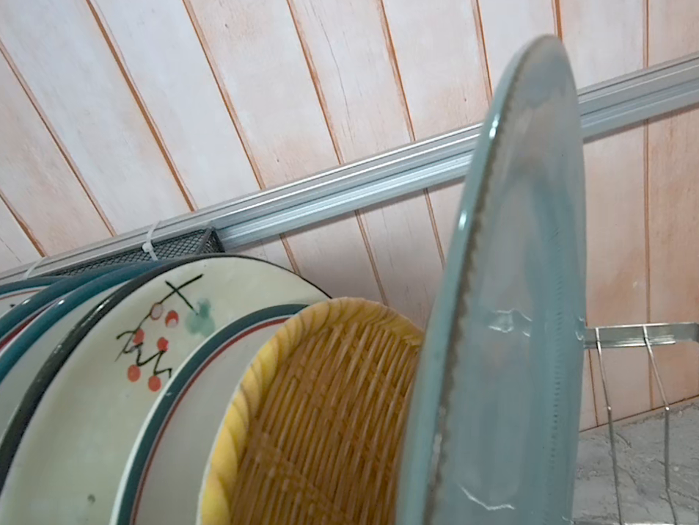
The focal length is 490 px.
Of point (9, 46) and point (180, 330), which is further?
point (9, 46)

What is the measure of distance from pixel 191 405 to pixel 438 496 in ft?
0.362

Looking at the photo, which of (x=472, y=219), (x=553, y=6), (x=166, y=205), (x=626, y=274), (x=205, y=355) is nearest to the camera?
(x=472, y=219)

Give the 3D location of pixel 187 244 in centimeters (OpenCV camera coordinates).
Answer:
(-12.9, -1.2, 42.3)

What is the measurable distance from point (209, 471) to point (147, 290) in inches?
2.74

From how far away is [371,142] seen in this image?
1.460 ft

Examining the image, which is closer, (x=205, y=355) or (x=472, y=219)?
(x=472, y=219)

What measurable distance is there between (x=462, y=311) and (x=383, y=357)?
0.131 meters

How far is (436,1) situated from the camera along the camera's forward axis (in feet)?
1.298

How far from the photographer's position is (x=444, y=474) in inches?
2.94

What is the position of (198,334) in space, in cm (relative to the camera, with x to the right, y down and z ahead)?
(-5.6, 2.6, 19.6)

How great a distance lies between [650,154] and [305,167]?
0.328 m

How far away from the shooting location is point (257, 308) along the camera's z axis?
0.699 feet

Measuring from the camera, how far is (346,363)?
0.191 metres

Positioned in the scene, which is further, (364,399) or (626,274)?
(626,274)

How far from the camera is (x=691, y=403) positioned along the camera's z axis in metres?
0.550

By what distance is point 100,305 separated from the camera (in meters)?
0.161

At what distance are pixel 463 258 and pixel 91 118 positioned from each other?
0.429 m

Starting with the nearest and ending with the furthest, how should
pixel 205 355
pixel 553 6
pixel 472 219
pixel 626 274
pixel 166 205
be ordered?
pixel 472 219, pixel 205 355, pixel 553 6, pixel 166 205, pixel 626 274

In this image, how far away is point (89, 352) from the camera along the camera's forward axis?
0.503ft

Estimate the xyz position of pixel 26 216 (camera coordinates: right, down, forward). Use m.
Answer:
(-0.275, -0.035, 0.468)

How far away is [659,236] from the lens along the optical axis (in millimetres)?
487

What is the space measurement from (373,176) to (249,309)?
25.2 centimetres
